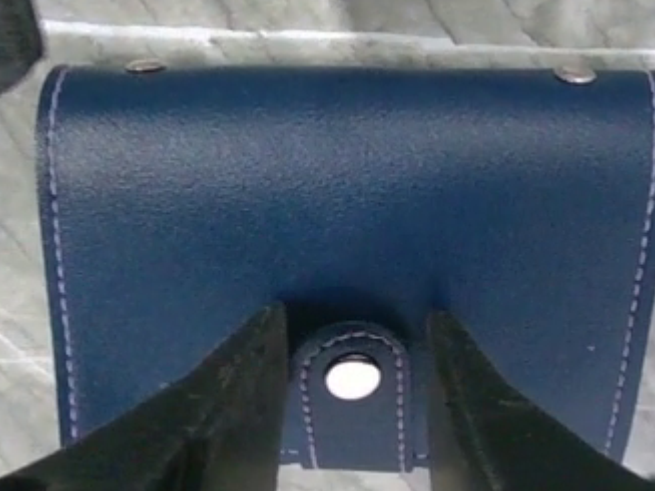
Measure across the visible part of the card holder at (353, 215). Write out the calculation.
Real size: about 7.3 cm
Edges: (353, 469), (356, 68)
Apparent size = sqrt((356 - 353)^2 + (469 - 68)^2) = 401 px
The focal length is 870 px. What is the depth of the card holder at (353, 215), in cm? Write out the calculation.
Depth = focal length * real size / apparent size = 870 * 7.3 / 401 = 15.8 cm
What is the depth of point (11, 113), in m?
0.164
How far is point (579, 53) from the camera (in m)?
0.155
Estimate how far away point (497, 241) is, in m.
0.146
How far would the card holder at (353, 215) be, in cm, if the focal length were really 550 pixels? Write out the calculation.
Depth = focal length * real size / apparent size = 550 * 7.3 / 401 = 10.0 cm
